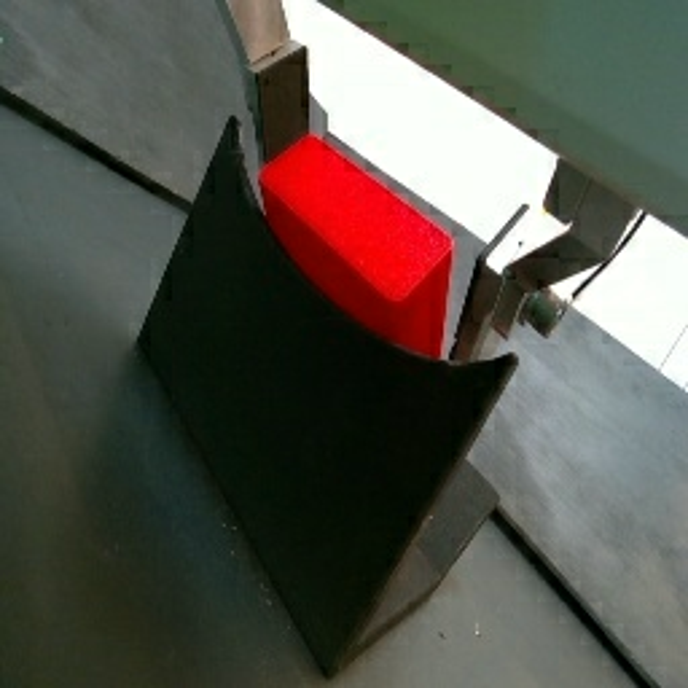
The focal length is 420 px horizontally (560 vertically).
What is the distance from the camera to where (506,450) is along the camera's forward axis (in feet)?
1.049

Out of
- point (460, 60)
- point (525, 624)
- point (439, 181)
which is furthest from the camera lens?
point (439, 181)

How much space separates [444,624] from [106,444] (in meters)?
0.126

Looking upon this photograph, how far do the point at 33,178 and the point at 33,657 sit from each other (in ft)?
0.691

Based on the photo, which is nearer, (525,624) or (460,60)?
(460,60)

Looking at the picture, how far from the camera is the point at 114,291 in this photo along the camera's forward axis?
0.182m

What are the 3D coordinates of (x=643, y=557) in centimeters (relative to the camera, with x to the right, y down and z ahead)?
(20.5, 10.5, 27.8)

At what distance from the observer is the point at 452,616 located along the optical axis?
0.164 meters

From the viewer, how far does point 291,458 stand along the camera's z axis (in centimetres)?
11.9

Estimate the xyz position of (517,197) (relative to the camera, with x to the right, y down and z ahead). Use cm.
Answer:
(24.3, -15.0, 56.0)

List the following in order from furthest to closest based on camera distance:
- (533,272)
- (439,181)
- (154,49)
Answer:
(439,181), (154,49), (533,272)

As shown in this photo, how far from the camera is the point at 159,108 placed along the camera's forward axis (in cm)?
36.4

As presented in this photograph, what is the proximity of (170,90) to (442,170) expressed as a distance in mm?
397

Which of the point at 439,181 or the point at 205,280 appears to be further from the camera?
the point at 439,181

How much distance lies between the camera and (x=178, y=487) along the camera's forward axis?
11.9cm

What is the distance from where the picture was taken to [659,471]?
12.29 inches

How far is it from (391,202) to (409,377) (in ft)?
0.136

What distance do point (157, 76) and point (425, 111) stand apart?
1.423 ft

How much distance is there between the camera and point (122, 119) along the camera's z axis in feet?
1.097

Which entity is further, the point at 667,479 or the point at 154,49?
the point at 154,49

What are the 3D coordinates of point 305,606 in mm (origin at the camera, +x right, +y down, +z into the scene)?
(-8, 51, 110)

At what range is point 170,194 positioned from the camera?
37.2 centimetres

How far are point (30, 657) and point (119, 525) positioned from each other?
0.030 metres
